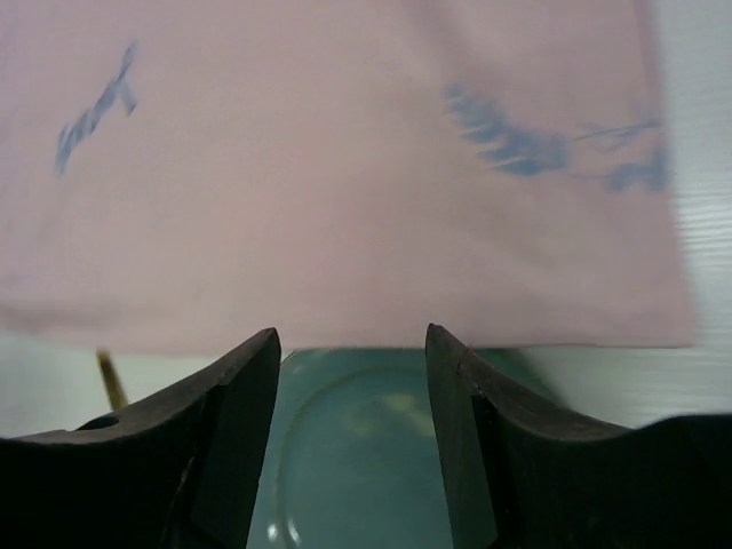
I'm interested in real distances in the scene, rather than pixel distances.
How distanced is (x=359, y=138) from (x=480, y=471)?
0.217 m

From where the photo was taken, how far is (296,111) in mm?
278

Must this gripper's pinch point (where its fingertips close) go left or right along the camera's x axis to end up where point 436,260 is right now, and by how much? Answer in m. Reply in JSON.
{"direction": "right", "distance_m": 0.041}

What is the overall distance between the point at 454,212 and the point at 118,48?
1.030 feet

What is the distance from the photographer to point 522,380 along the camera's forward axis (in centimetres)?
21.9

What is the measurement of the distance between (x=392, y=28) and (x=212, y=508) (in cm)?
24.8

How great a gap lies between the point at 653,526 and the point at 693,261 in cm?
19.1

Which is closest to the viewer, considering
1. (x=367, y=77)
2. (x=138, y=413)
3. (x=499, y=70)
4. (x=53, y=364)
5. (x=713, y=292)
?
(x=138, y=413)

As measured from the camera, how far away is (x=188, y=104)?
322mm

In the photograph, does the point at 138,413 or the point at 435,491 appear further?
the point at 435,491

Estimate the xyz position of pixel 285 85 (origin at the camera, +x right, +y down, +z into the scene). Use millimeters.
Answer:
(-52, -121, 281)

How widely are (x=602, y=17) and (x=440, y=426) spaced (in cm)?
19.8

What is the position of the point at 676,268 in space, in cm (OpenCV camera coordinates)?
(13.0, -0.4, 18.9)

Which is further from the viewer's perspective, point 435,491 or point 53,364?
point 53,364

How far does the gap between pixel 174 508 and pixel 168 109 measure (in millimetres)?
331

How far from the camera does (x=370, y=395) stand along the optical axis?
0.254 meters

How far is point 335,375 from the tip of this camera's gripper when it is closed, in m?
0.121

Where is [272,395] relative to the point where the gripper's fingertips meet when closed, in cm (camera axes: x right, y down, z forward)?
(-2.3, 1.5, -1.8)

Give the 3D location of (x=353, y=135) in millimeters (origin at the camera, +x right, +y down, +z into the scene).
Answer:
(-8, -82, 259)

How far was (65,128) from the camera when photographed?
1.290 ft

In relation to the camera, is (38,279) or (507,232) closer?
(507,232)

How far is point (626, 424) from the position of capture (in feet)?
0.656

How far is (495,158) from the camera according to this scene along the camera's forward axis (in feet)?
0.728

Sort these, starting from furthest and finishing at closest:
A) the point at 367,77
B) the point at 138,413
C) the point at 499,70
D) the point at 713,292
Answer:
1. the point at 367,77
2. the point at 499,70
3. the point at 713,292
4. the point at 138,413

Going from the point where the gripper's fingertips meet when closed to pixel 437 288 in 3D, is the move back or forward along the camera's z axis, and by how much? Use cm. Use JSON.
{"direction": "forward", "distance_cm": 8.7}

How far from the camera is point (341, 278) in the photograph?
0.867ft

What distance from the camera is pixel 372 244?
25.4 centimetres
